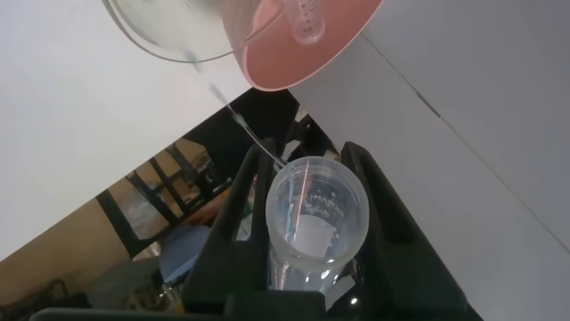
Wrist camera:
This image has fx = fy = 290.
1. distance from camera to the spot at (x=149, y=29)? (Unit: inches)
Roughly 8.3 inches.
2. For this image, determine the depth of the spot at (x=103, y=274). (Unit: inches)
It's about 88.0 inches away.
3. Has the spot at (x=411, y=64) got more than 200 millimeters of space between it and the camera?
Yes.
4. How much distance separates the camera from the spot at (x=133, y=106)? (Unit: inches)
Looks like 10.7 inches.
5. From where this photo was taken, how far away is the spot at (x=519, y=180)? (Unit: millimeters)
About 337 millimeters from the camera.
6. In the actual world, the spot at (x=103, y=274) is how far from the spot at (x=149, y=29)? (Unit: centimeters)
Somewhere around 259.2 centimeters.
